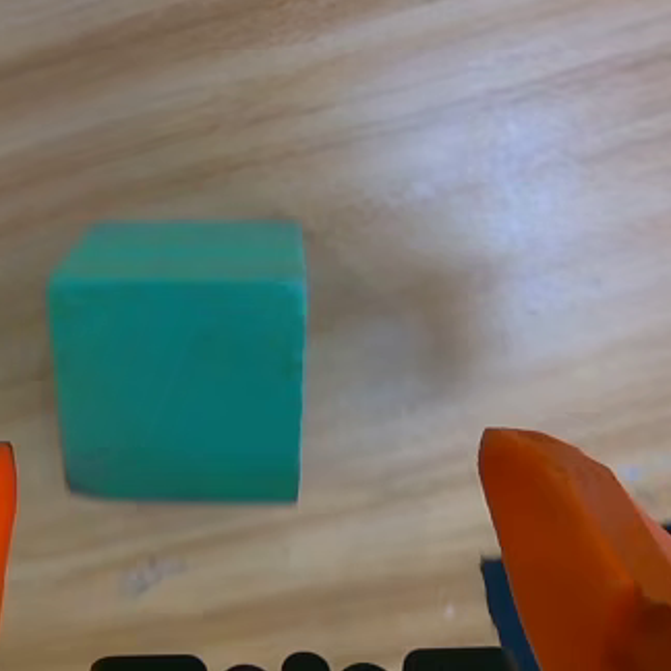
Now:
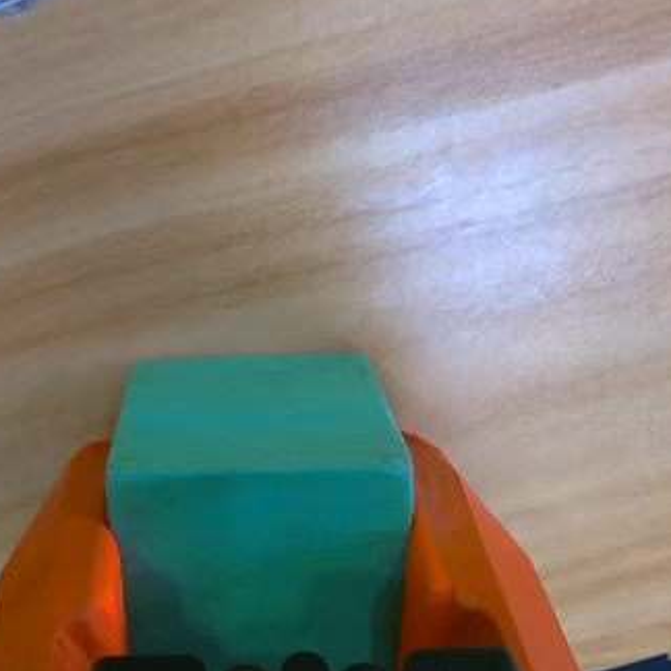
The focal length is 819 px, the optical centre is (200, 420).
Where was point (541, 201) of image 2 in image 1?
[424, 106]
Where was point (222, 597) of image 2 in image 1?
[133, 434]
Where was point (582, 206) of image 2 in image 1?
[461, 109]
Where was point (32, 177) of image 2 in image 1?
out of view
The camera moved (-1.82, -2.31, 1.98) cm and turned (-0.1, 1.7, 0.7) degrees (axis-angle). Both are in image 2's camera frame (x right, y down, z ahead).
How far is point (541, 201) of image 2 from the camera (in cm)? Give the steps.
Same point in image 1: (424, 106)
Lens distortion: small
With the camera's turn undone = (424, 106) rotated by (0.1, -1.7, -0.7) degrees = (394, 104)
Disparity in x = 394 − 541 = -147 px
Pixels from centre = 394 − 200 = 194 px
Depth = (focal length × move right − pixels from centre × move ahead) ÷ disparity = (819 × (-1.82) − 194 × 1.98) ÷ (-147) = (-1490.58 − 384.12) ÷ (-147) = -1874.7 ÷ (-147) = 12.8 cm
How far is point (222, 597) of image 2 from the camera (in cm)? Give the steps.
Same point in image 1: (133, 434)
Lens distortion: small
With the camera's turn undone = (133, 434) rotated by (0.1, -1.7, -0.7) degrees = (109, 434)
Disparity in y = 434 − 597 = -163 px
Pixels from centre = 434 − 420 = 14 px
Depth = (focal length × move down − pixels from centre × move ahead) ÷ disparity = (819 × (-2.31) − 14 × 1.98) ÷ (-163) = (-1891.89 − 27.72) ÷ (-163) = -1919.61 ÷ (-163) = 11.8 cm
